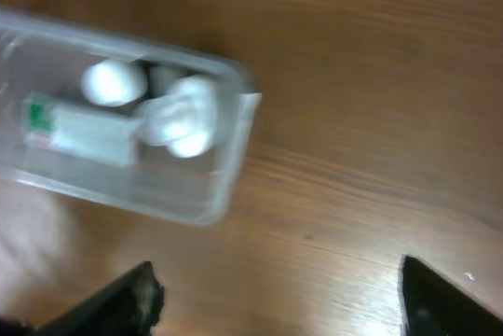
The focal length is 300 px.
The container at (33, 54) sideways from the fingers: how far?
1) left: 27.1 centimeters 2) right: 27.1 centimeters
1)
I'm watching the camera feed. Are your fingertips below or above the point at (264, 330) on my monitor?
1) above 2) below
1)
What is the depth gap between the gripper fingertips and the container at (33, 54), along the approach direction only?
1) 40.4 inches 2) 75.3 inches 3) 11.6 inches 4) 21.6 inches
3)
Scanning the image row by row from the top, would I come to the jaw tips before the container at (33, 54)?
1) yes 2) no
2)
